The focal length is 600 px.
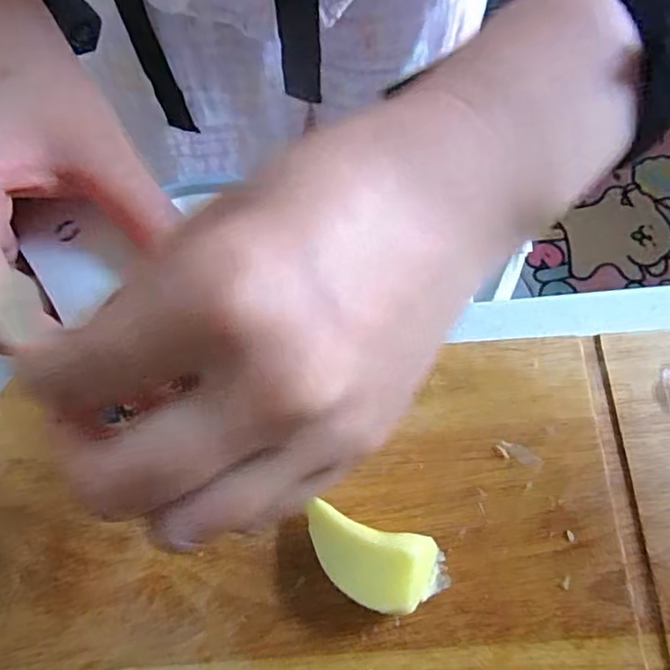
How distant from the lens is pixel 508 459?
29.4 cm

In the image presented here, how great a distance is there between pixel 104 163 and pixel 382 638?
0.226 m

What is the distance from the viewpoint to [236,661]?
0.260m

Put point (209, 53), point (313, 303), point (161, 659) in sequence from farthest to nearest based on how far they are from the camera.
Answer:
point (209, 53), point (161, 659), point (313, 303)

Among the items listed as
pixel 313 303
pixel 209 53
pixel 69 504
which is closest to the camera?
pixel 313 303

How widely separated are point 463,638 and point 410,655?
0.025m

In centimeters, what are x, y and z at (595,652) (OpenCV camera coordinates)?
(11.7, 14.3, 25.6)

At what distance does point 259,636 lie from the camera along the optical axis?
0.264 metres

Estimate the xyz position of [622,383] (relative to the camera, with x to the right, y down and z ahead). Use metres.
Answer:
(0.147, 0.027, 0.307)

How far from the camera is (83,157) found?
0.214 meters

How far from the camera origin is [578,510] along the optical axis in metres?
0.283

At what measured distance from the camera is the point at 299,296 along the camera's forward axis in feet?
0.422

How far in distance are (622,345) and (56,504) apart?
301 millimetres

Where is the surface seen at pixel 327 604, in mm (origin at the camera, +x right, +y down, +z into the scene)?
(-3, 126, 268)

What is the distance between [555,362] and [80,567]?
25.9cm

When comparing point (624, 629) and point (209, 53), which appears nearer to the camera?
point (624, 629)

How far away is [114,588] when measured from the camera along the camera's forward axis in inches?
10.86

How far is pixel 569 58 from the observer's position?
0.560ft

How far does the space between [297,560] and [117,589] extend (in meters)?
0.086

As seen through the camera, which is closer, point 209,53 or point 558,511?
point 558,511

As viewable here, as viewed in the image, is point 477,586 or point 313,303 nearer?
point 313,303

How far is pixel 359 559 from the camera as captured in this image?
25.8cm

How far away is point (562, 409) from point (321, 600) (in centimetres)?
15.3
